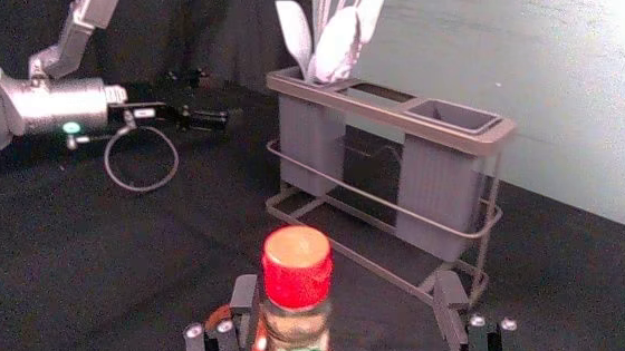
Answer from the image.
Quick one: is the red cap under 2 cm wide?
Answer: No.
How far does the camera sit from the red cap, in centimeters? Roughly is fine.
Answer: About 19 cm.
